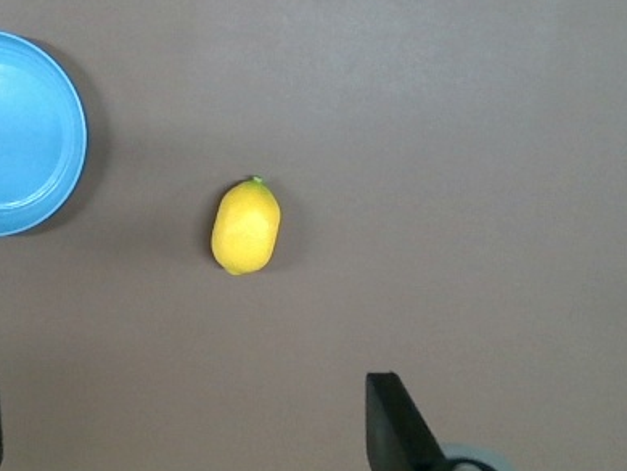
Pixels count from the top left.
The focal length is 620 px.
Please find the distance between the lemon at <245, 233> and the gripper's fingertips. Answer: 39.2 centimeters
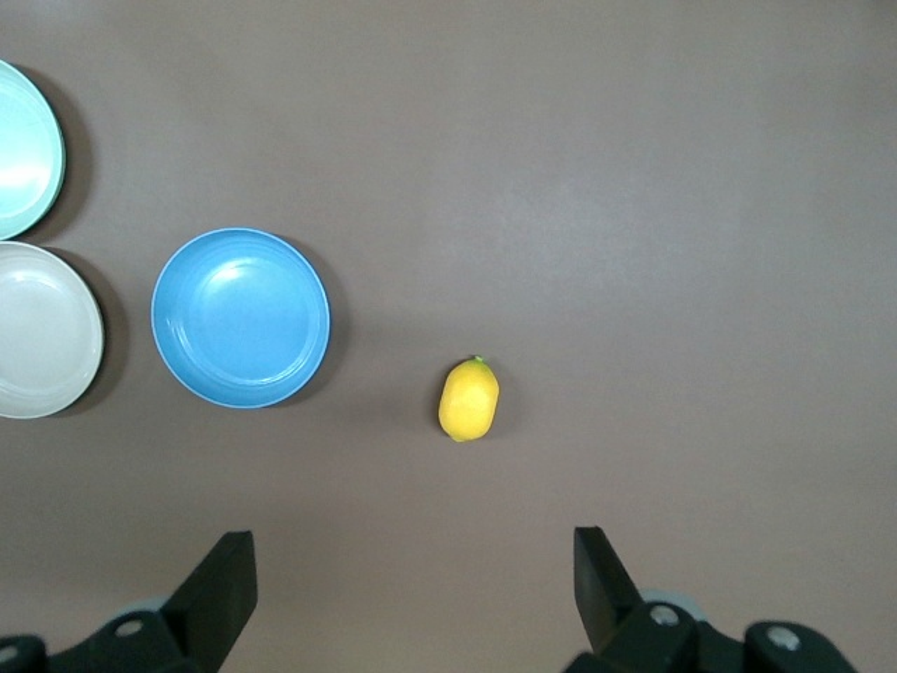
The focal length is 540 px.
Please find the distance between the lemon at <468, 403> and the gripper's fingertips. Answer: 39.2 centimeters
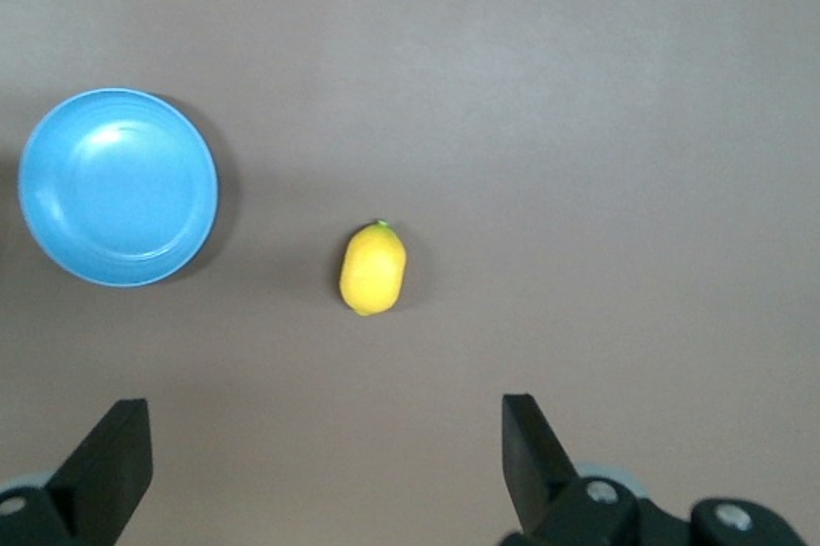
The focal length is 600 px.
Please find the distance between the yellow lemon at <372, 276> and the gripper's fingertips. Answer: 39.1 centimeters
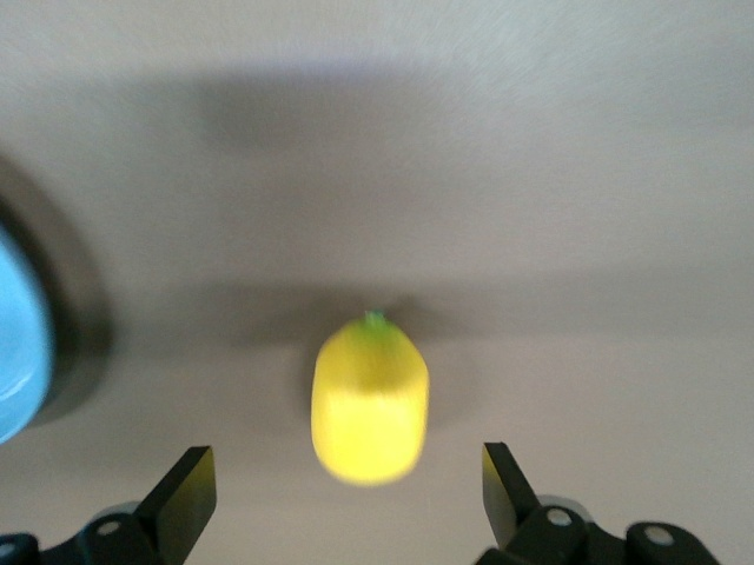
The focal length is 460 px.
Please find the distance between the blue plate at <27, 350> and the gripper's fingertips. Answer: 22.2 centimeters
